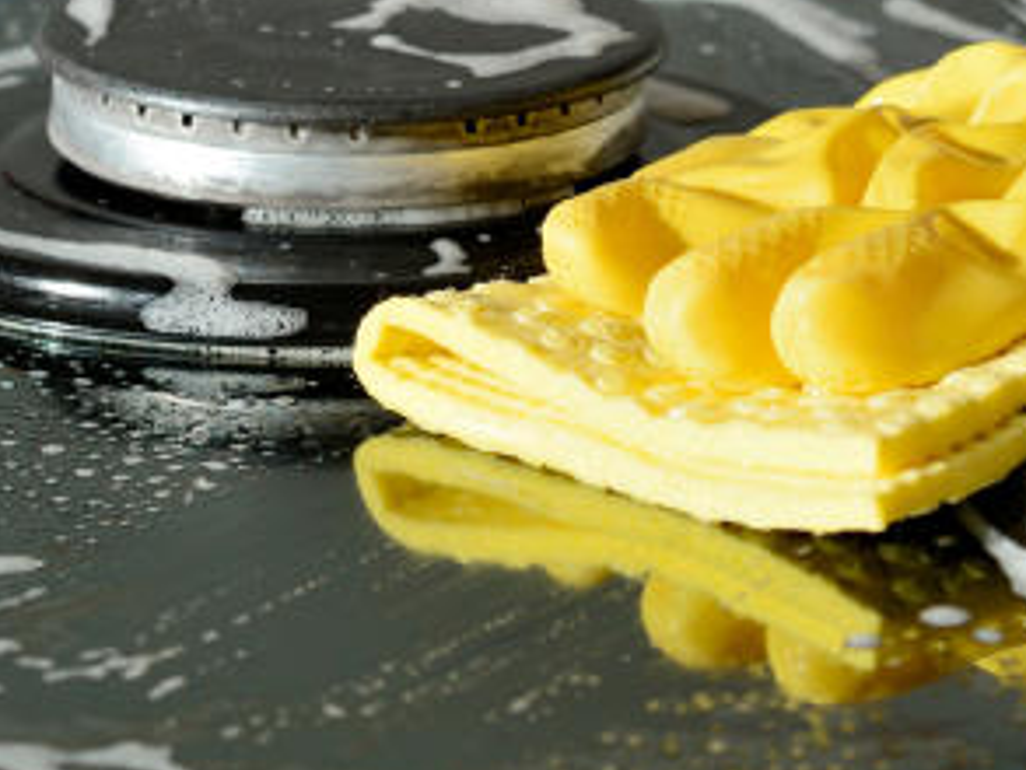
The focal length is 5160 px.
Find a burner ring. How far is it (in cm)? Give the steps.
Pixel: (348, 85)
Edges: (54, 85), (642, 85)
Apparent size = 642 - 54 = 588 px
Real size ≈ 9.6 cm
Depth = focal length × real size / apparent size = 5160 × 9.6 / 588 = 84.2 cm
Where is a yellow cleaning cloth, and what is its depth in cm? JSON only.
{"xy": [775, 435], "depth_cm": 71.2}
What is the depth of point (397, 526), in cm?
71.7
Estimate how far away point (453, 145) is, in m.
0.833
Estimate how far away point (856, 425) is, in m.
0.712
